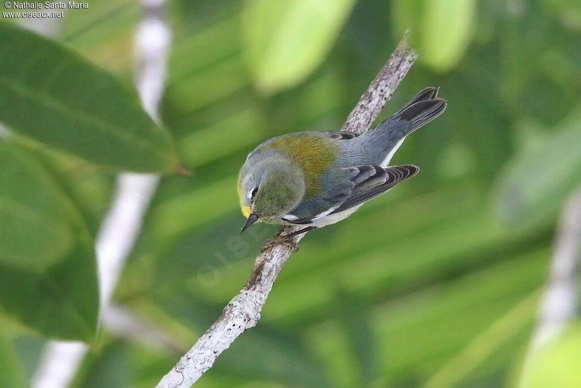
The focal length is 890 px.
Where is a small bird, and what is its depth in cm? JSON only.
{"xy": [328, 169], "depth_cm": 39.7}
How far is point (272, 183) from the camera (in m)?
0.36
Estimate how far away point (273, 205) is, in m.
0.36
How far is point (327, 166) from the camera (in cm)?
39.8
